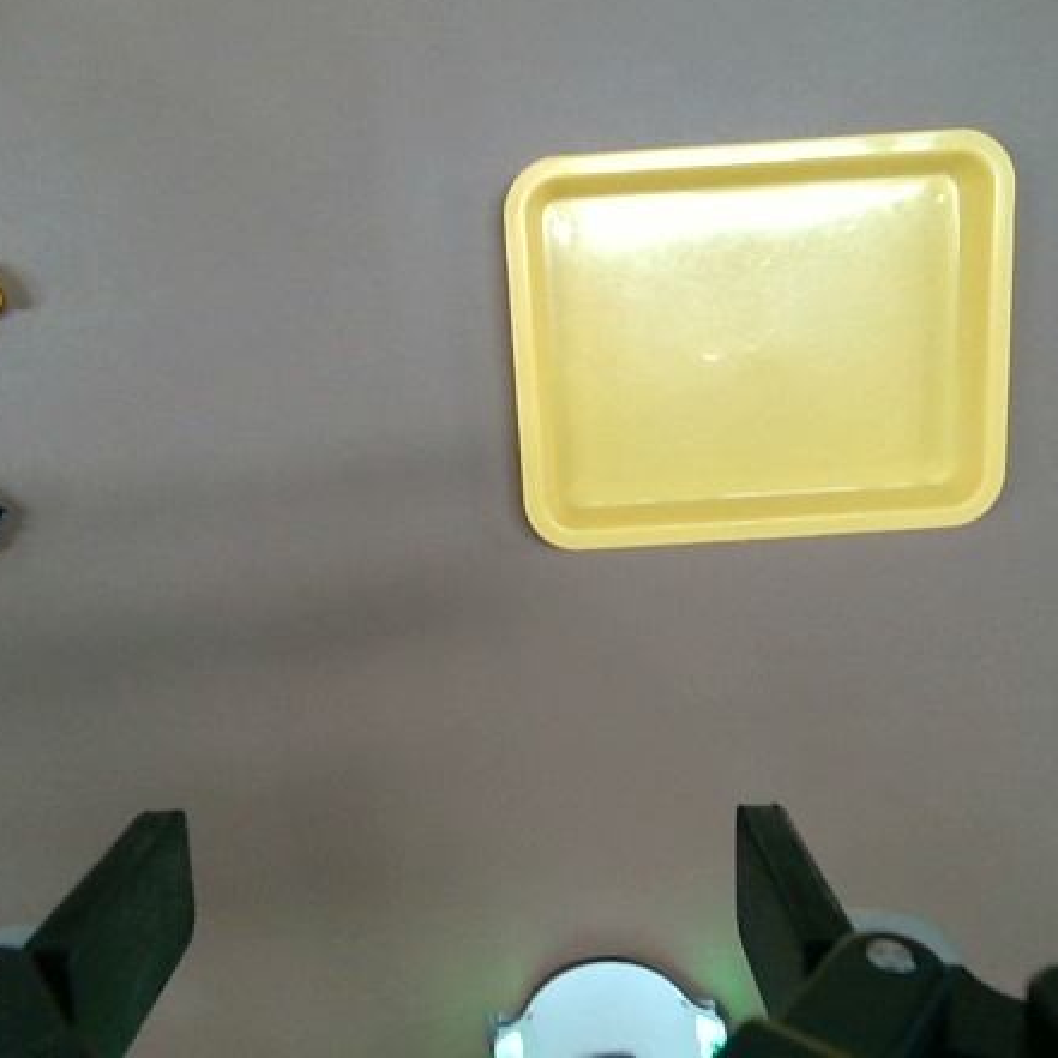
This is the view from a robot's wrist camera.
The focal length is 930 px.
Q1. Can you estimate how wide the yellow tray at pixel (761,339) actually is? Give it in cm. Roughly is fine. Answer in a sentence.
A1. My estimate is 33 cm.

